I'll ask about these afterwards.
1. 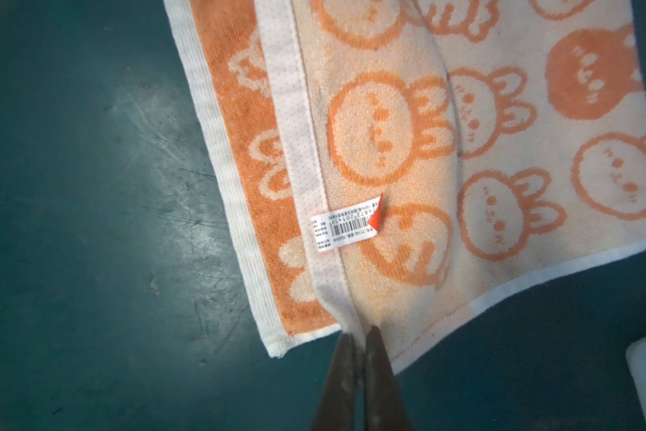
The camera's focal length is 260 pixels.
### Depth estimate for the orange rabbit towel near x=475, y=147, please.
13.7 cm.

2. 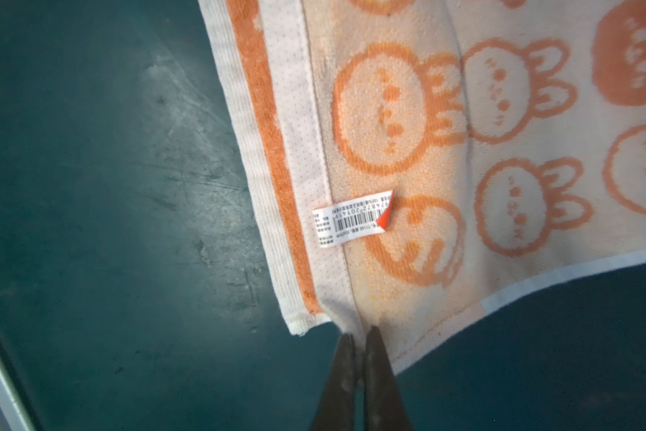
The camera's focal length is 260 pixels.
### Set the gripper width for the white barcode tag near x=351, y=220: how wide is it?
1.6 cm.

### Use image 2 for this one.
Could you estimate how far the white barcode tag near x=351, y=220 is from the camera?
11.5 cm.

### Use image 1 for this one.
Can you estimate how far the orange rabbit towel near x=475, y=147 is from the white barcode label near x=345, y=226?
8.0 cm.

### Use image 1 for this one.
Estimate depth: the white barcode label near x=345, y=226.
12.0 cm.

